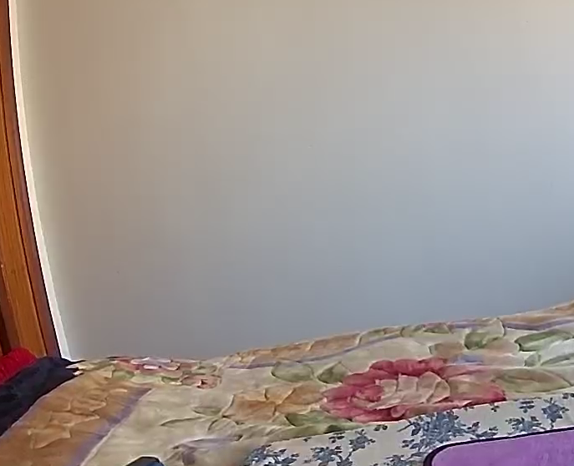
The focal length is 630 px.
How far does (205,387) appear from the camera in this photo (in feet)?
3.247

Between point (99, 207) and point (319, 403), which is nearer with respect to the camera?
point (319, 403)

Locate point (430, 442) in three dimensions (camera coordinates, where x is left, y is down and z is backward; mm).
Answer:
(-148, 217, -610)

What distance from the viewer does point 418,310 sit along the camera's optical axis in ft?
5.886

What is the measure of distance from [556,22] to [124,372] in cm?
150.0

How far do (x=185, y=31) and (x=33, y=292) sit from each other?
3.115ft

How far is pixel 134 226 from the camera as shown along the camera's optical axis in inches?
76.70

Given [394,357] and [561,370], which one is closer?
[561,370]

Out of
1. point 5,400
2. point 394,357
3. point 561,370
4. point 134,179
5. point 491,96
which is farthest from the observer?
point 134,179

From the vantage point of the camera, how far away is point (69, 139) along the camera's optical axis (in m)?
1.967

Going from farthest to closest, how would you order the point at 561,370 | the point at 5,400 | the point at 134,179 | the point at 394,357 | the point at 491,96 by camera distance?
the point at 134,179 > the point at 491,96 > the point at 394,357 > the point at 5,400 > the point at 561,370

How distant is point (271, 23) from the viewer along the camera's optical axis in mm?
1806

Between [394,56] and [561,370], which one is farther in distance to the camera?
[394,56]

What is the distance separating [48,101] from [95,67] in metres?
0.205

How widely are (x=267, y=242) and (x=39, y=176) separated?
0.832 meters

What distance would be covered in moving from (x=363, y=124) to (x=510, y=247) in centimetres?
55.6

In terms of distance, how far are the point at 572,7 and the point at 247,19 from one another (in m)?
0.968

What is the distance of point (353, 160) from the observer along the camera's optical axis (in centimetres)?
179.7

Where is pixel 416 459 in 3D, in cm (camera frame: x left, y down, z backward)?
(-12.5, 22.1, -57.1)

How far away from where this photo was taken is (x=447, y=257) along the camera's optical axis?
1.765 m

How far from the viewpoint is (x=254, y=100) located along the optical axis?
72.31 inches

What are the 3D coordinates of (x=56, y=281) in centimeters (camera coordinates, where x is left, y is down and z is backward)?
(79.2, 14.6, -202.5)

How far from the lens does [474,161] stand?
5.667 feet
